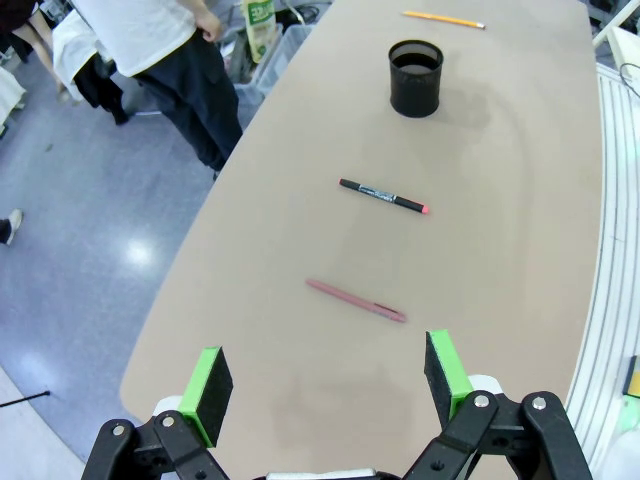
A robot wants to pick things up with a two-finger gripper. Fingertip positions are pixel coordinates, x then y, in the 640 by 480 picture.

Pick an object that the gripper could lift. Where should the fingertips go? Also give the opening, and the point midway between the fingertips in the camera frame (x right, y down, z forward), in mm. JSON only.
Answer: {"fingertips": [[386, 68], [444, 72]], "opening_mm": 90, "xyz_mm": [143, -269, 498]}

